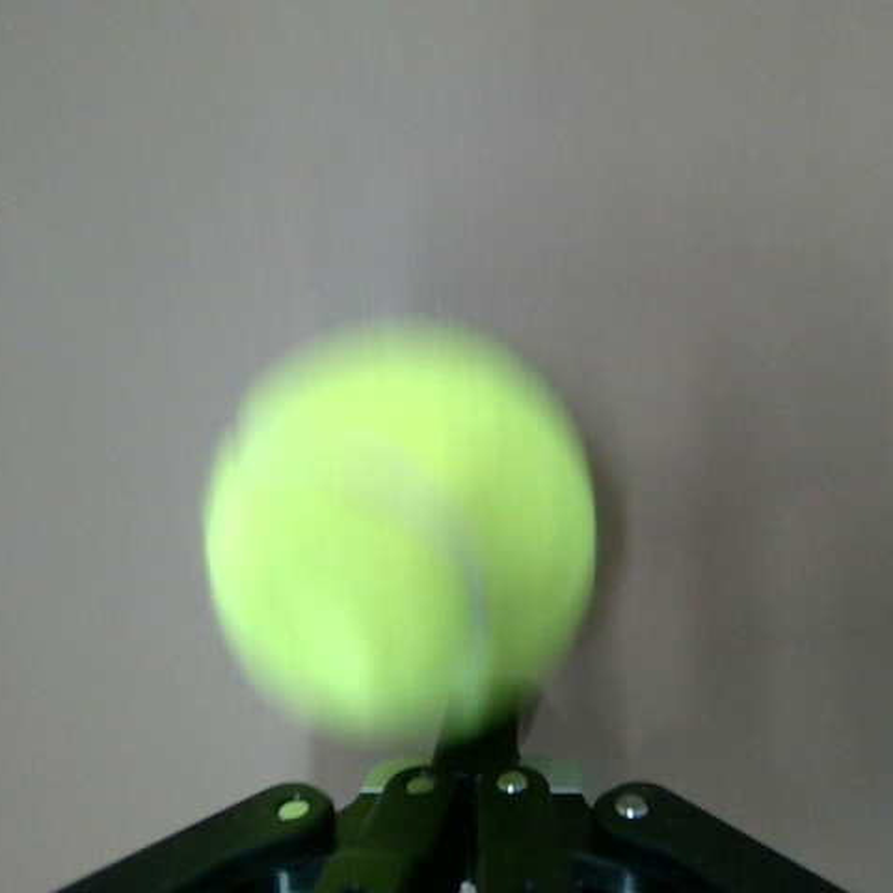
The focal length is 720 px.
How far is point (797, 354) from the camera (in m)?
0.155
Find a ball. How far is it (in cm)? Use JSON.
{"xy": [400, 525], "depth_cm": 14.4}
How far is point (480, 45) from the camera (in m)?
0.155
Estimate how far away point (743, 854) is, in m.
0.098
